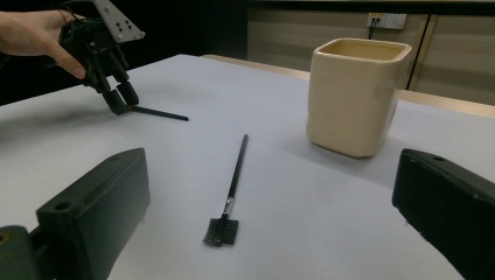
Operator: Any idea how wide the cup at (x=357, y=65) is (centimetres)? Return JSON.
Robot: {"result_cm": 8.5}
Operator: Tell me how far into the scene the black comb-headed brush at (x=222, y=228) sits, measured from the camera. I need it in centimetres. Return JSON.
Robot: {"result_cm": 21.0}
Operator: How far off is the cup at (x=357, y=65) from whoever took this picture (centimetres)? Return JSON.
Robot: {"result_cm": 22.8}
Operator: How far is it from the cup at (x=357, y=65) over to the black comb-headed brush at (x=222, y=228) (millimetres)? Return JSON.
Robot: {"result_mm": 185}
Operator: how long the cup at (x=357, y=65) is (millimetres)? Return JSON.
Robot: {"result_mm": 133}
